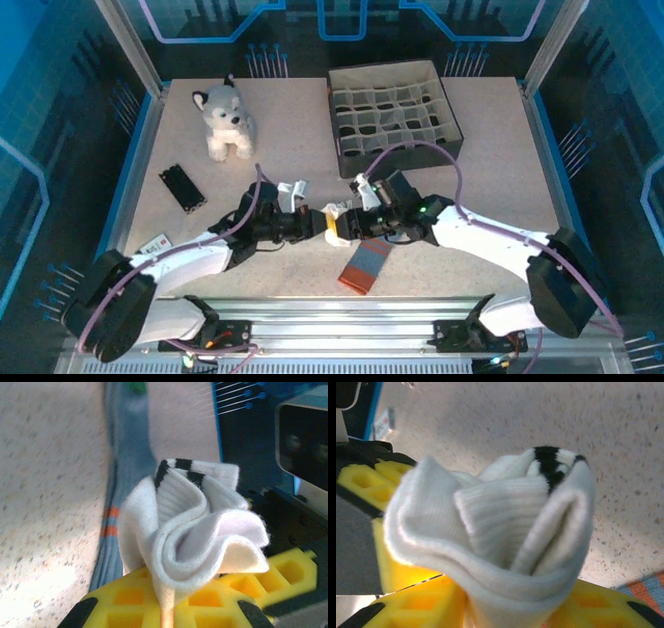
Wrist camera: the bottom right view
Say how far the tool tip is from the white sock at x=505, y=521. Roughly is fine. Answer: 2 inches
